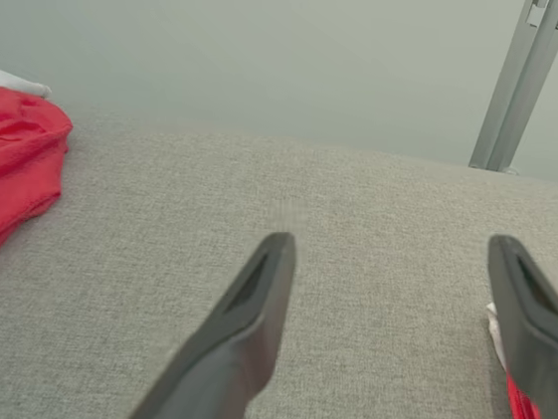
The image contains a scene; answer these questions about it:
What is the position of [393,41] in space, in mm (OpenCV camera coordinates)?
(160, -237, 670)

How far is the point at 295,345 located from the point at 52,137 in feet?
0.699

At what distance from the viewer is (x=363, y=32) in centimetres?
67.0

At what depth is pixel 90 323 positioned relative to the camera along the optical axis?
0.240 m

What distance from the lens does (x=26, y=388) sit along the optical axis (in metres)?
0.211

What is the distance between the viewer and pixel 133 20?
705 millimetres

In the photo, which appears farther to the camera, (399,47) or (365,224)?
(399,47)

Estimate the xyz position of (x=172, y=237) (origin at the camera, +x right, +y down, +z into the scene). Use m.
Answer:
(-0.060, 0.016, 0.297)

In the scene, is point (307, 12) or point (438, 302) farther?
point (307, 12)

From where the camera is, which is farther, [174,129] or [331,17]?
[331,17]

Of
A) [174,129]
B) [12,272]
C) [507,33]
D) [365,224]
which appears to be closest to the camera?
[12,272]

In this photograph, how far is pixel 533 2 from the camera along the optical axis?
0.622 m

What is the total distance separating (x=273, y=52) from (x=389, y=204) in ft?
1.373

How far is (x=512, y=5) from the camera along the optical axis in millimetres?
623

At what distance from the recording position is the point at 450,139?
2.408 feet

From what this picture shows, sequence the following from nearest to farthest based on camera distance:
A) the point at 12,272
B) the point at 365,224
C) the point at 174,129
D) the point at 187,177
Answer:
the point at 12,272 → the point at 365,224 → the point at 187,177 → the point at 174,129

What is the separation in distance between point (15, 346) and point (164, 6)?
570 mm

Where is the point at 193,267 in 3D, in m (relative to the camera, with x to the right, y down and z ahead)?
(-0.045, 0.031, 0.276)

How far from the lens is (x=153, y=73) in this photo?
2.429ft

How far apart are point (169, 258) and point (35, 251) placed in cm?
6.8

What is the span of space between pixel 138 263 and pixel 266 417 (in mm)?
115

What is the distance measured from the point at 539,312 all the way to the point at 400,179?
33.2 centimetres

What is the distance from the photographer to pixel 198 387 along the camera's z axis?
0.073m
